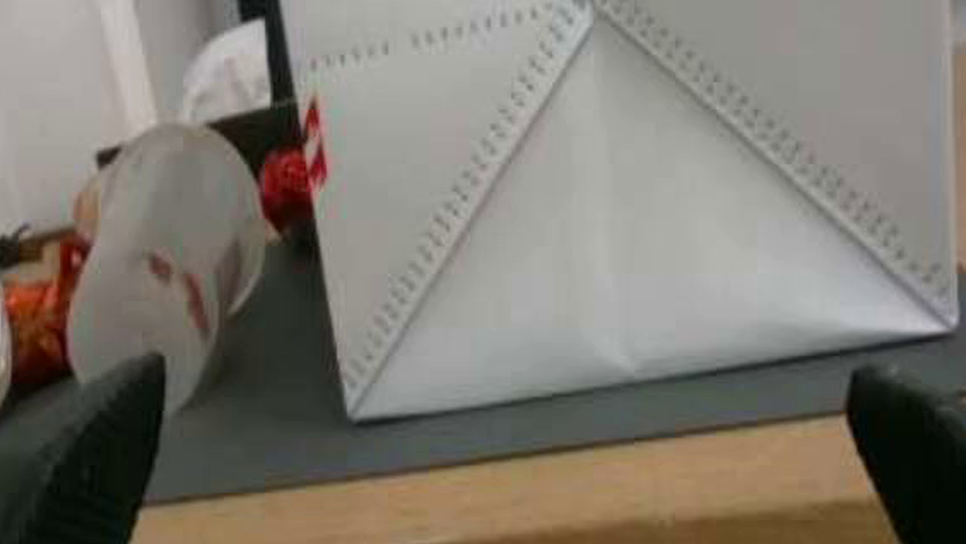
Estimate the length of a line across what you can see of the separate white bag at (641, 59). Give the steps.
True span ≈ 18.9 cm
Edges: (295, 73), (948, 47)
Span in the image = √((948 - 295)² + (73 - 47)²) = 654 px
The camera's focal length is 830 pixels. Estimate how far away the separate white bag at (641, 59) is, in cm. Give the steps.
Distance = focal length · true span / span in the image = 830 · 18.9 / 654 = 24.0 cm
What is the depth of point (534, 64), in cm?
25.3
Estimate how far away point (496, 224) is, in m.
0.263
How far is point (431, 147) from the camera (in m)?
0.262
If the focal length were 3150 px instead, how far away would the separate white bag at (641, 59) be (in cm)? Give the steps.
Distance = focal length · true span / span in the image = 3150 · 18.9 / 654 = 91.0 cm
